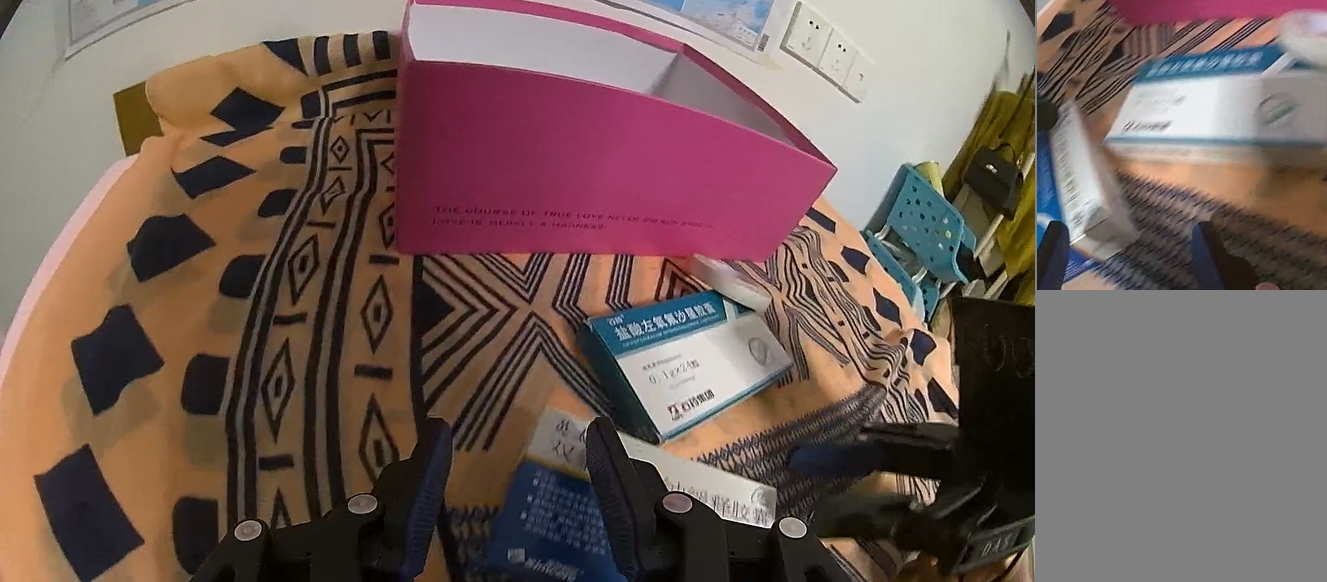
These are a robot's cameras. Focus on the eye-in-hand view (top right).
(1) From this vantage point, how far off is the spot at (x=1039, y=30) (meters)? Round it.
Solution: 0.42
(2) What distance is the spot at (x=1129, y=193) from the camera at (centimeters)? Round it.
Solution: 17
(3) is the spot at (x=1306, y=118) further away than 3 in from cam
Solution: Yes
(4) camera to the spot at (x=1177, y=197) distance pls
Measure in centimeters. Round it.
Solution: 16
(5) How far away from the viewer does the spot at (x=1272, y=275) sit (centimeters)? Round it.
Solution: 11
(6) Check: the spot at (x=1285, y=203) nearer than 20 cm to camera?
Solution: Yes
